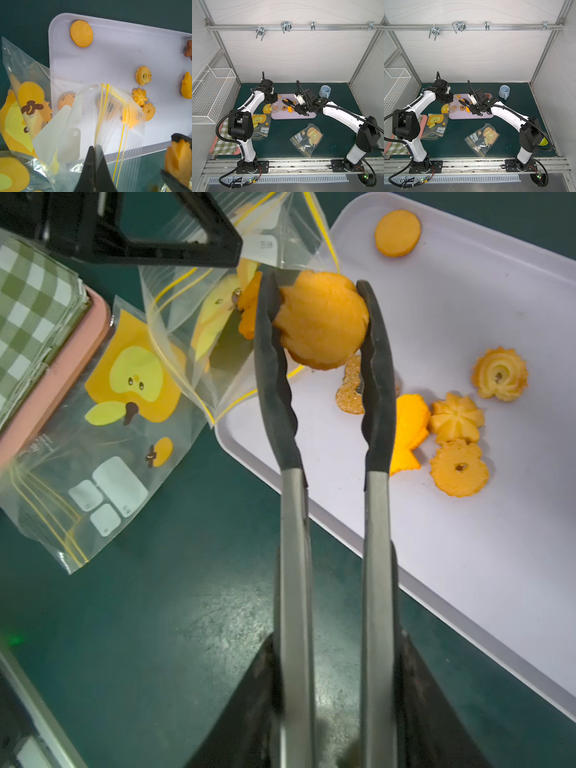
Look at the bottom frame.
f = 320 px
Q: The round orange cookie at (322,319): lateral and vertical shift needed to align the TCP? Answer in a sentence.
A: Centering the claw on the round orange cookie at (322,319) means moving it 5 mm to the left and 82 mm up.
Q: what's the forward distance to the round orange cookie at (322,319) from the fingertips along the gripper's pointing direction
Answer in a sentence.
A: Along where the gripper points, the separation between its tips and the round orange cookie at (322,319) is 63 mm.
